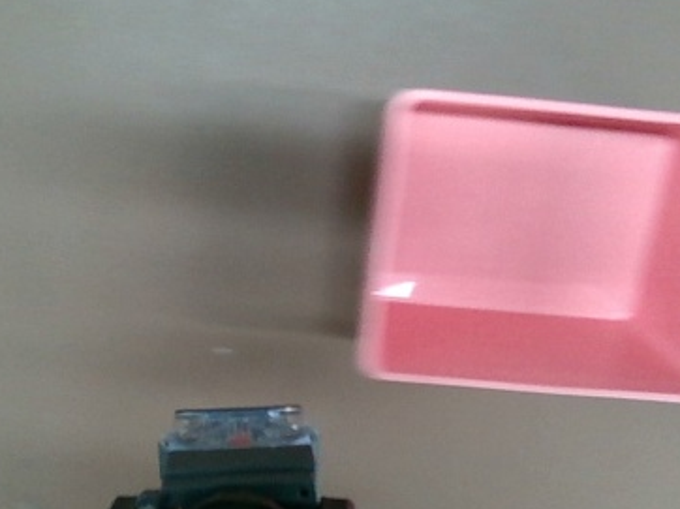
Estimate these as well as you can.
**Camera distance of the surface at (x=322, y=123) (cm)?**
Close to 32.1 cm.

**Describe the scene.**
An open pink rectangular container sits on a plain grey-brown surface, running off the right edge of the view. Part of a dark gripper with a clear-looking tip shows at the bottom, and a soft shadow falls to the left of the container.

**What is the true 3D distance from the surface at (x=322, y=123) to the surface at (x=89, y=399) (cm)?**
That's roughly 17.4 cm.

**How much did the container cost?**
The photo can't show its price.

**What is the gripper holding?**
Nothing that can be seen.

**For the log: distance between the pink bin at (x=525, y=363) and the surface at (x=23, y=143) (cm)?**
My estimate is 23.5 cm.

